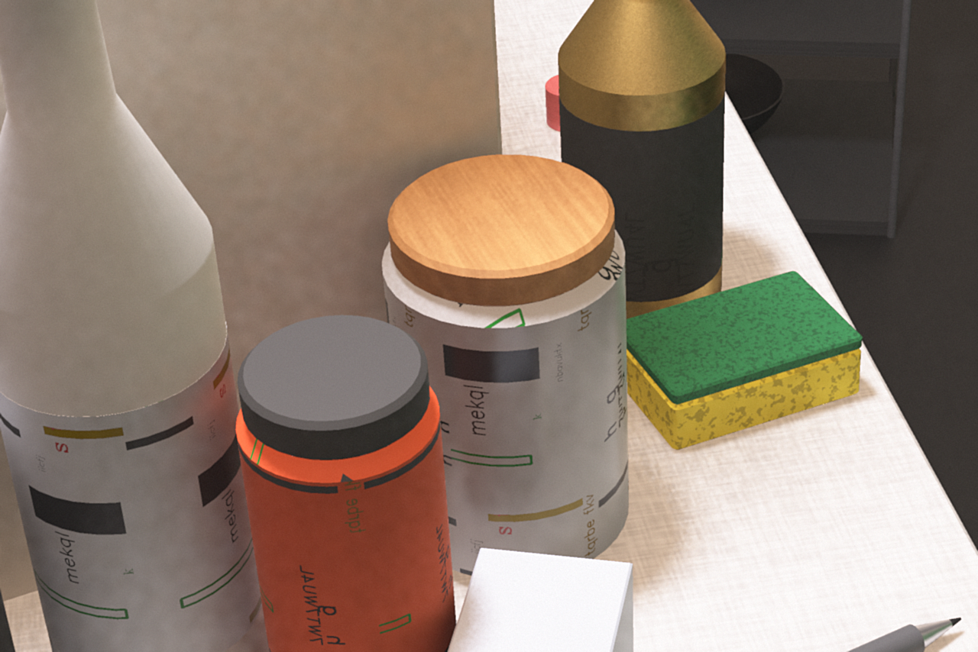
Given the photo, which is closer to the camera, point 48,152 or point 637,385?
point 48,152

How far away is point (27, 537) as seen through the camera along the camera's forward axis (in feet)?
2.322

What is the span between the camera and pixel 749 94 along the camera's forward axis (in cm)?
255.8

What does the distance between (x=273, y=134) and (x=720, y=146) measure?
0.748ft

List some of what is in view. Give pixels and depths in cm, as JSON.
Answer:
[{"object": "sponge", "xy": [739, 359], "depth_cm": 86.3}]

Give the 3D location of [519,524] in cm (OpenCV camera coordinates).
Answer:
(1.1, 7.2, 78.2)

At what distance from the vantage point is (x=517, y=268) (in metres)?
0.724

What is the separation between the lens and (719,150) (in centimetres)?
90.4

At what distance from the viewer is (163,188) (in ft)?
2.116

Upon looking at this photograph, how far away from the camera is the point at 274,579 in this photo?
0.685 meters

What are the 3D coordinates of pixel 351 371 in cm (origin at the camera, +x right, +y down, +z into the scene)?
(-4.2, 1.4, 66.0)

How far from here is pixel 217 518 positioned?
698mm

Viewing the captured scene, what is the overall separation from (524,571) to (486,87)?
180mm

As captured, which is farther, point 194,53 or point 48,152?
point 194,53

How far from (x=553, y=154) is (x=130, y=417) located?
43.9 centimetres

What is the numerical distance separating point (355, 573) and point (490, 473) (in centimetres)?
11.0

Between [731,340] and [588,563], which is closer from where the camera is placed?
[588,563]

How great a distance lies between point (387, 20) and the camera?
2.462 feet
